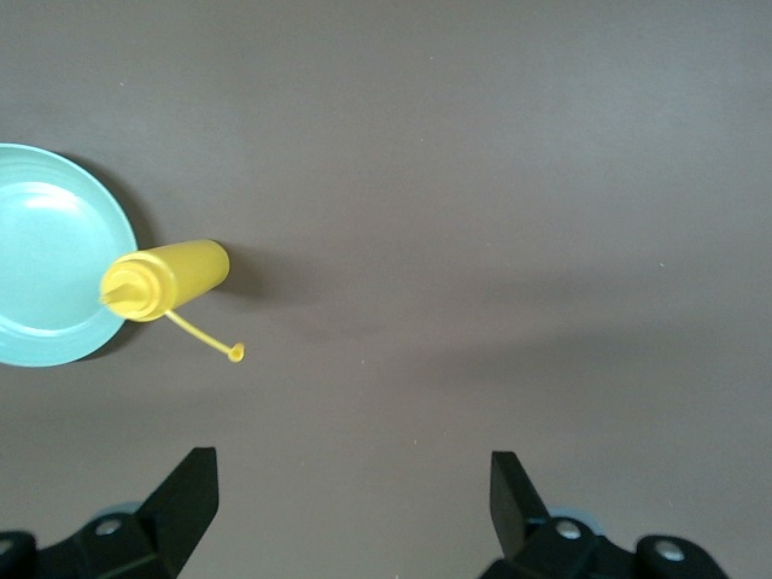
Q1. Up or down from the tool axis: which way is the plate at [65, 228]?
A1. Up

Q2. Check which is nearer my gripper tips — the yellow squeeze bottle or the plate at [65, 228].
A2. The yellow squeeze bottle

